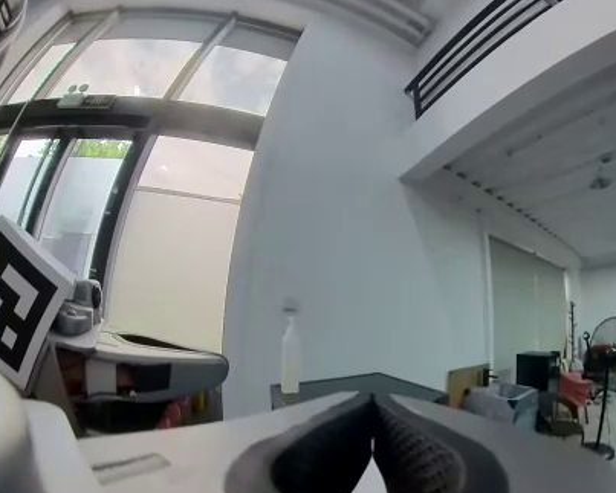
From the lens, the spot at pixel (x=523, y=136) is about 1.26 m away.
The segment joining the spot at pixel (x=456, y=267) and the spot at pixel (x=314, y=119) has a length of 1.78 m.
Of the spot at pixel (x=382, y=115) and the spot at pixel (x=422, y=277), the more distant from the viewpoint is the spot at pixel (x=382, y=115).
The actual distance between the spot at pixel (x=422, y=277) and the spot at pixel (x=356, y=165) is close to 1.05 m.
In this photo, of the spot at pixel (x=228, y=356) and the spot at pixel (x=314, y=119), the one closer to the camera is the spot at pixel (x=228, y=356).
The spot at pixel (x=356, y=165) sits 1.79 m from the camera.
